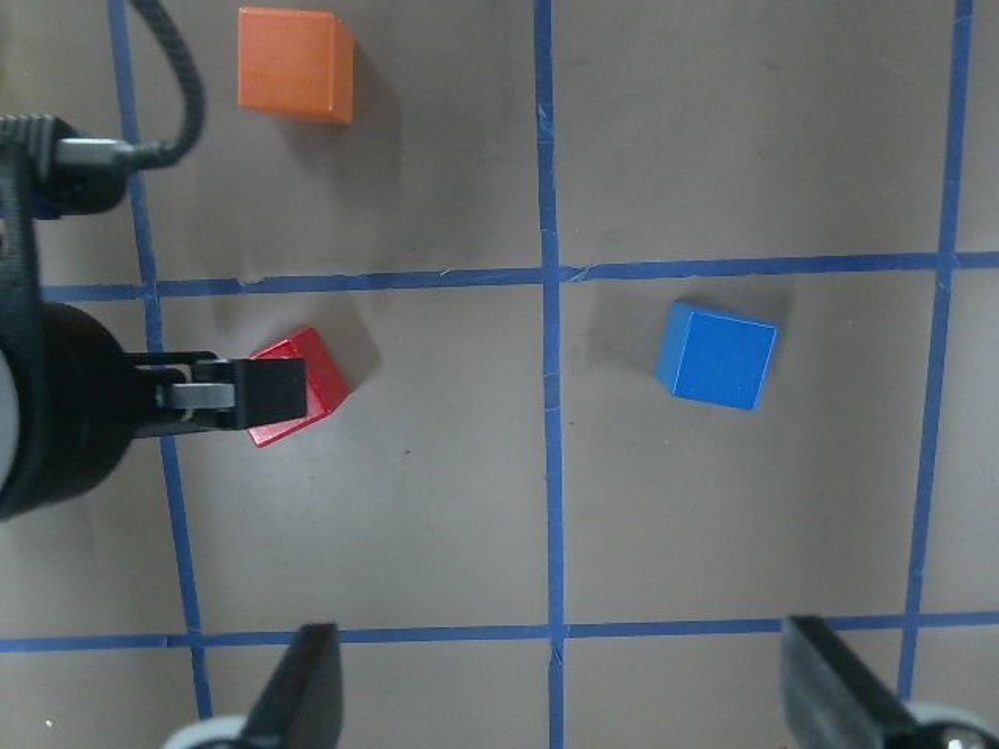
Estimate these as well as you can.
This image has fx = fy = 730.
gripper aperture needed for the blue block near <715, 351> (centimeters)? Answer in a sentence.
The physical width of the blue block near <715, 351> comes out to 6.1 centimeters.

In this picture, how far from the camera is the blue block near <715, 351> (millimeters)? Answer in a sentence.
The blue block near <715, 351> has a depth from the camera of 396 millimeters.

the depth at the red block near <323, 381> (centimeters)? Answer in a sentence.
From the lens, the red block near <323, 381> is about 41.9 centimeters away.

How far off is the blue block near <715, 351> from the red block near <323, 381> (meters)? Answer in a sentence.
The Euclidean distance from the red block near <323, 381> to the blue block near <715, 351> measures 0.221 meters.

